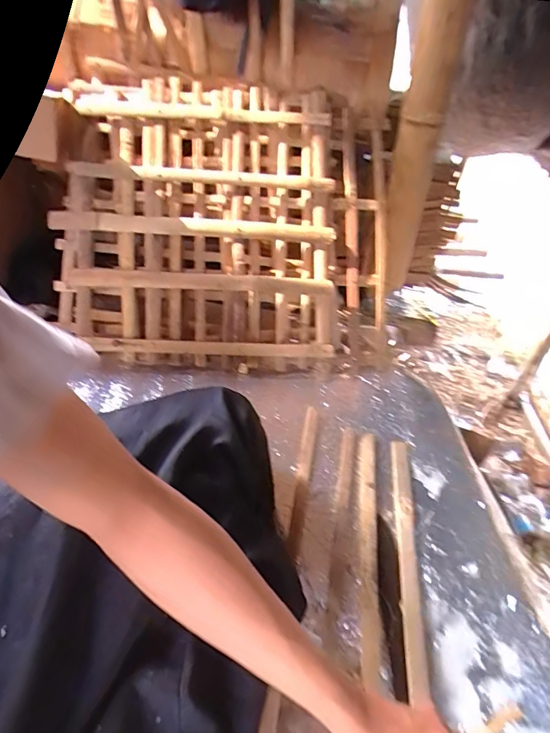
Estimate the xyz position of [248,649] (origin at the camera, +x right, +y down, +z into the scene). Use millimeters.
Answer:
(-23, 244, 388)

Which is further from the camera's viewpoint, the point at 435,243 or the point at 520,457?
the point at 520,457

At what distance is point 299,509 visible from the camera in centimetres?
63.3

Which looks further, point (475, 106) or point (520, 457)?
point (520, 457)

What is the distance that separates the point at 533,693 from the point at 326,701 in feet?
0.852

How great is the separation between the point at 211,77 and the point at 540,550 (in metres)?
1.474

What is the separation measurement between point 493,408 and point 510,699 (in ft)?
4.778

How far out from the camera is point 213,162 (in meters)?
0.826

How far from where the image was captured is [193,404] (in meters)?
0.546

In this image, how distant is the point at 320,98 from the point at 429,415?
60.7cm

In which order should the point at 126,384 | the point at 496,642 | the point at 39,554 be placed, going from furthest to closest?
the point at 126,384 → the point at 496,642 → the point at 39,554

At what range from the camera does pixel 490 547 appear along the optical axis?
621 millimetres

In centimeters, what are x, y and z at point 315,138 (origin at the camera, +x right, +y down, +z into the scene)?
(7.3, -41.1, 81.4)

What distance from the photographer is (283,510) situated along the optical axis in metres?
0.632

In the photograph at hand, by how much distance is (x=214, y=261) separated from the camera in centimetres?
85.2

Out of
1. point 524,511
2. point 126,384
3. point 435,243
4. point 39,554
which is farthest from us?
point 524,511

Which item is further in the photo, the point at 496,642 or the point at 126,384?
the point at 126,384

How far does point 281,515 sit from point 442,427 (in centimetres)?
32.3

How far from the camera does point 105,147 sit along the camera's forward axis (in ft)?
2.685

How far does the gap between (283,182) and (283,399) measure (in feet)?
1.302

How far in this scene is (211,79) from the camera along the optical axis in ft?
2.715

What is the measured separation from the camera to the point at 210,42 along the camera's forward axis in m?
0.827

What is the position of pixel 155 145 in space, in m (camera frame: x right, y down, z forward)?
(-0.213, -0.396, 0.810)
